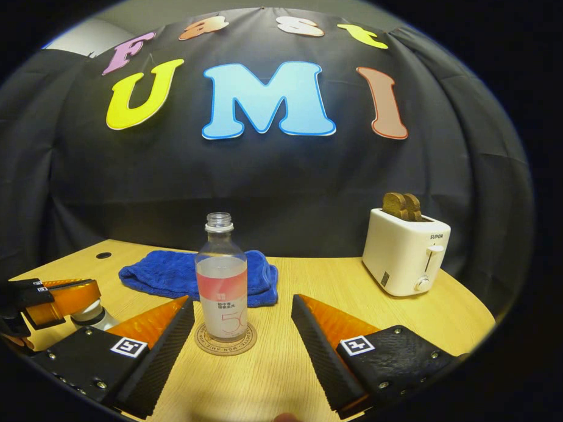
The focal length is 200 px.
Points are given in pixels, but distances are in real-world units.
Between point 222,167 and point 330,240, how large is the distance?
1.158 ft

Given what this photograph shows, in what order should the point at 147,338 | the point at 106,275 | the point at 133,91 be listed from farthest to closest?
1. the point at 133,91
2. the point at 106,275
3. the point at 147,338

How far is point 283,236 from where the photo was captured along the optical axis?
50.8 cm

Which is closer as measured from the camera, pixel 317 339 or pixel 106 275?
pixel 317 339

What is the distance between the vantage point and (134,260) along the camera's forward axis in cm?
40.8

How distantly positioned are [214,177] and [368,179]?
39.8 centimetres

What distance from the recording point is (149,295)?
26.7 cm

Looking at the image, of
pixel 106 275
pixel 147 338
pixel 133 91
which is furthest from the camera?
pixel 133 91

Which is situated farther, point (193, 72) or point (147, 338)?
point (193, 72)

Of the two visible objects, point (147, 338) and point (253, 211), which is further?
point (253, 211)

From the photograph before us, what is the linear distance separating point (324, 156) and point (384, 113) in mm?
250

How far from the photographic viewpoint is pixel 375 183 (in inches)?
18.47

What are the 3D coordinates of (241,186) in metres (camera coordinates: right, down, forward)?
(-0.098, -0.071, 0.477)

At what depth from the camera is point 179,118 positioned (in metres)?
0.432

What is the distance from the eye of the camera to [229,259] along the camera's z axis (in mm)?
177

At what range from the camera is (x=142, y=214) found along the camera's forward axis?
49.9 centimetres

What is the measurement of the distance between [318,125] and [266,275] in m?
0.407

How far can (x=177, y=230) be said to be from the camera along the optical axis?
510mm

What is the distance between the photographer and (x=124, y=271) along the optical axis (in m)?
0.285

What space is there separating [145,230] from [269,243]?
0.402 m

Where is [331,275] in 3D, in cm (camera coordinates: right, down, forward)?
(11.9, 16.2, 41.2)

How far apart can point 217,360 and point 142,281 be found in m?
0.237

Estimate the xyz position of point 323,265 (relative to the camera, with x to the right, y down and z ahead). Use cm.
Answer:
(11.1, 15.2, 47.1)
